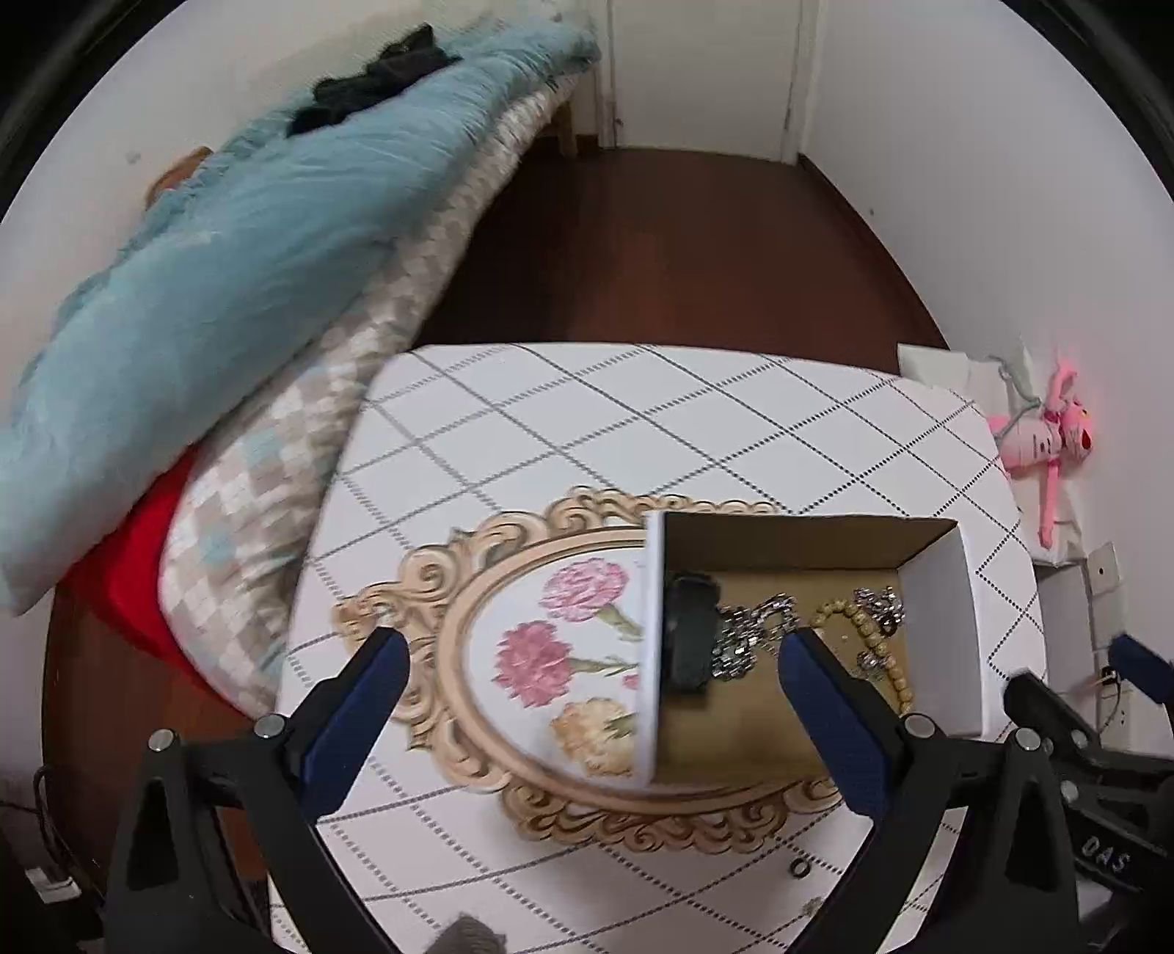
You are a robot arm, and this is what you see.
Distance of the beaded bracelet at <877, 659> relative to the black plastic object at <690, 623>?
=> 0.134 meters
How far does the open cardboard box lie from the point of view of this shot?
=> 0.208 meters
